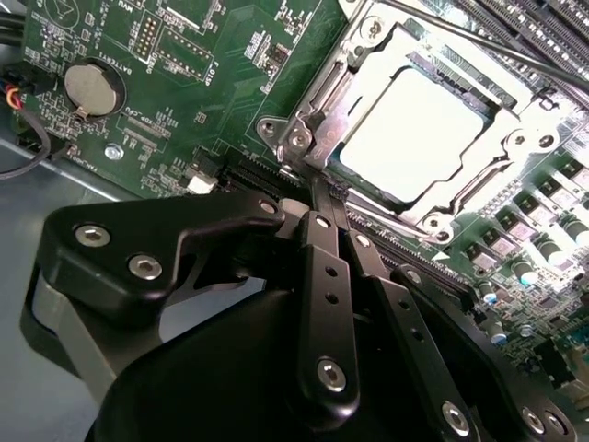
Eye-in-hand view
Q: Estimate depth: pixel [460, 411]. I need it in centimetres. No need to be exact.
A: I'd estimate 7 centimetres.
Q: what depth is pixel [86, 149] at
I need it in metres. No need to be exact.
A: It's 0.16 metres away.
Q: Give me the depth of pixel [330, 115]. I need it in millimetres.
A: That's 136 millimetres.
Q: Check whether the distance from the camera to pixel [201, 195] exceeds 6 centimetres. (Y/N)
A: Y
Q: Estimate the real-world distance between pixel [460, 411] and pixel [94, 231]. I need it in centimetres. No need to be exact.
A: Looks like 8 centimetres.
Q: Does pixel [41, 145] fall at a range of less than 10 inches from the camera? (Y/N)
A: Y
